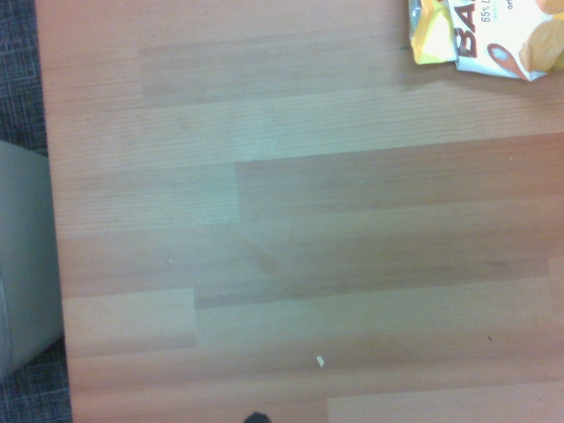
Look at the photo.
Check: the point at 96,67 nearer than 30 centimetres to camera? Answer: No.
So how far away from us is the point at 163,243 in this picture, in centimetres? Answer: 44.7
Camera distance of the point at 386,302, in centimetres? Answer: 44.1
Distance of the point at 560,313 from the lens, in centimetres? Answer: 43.6
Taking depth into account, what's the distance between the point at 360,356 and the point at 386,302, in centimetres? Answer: 4.4
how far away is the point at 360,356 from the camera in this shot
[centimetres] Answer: 44.2
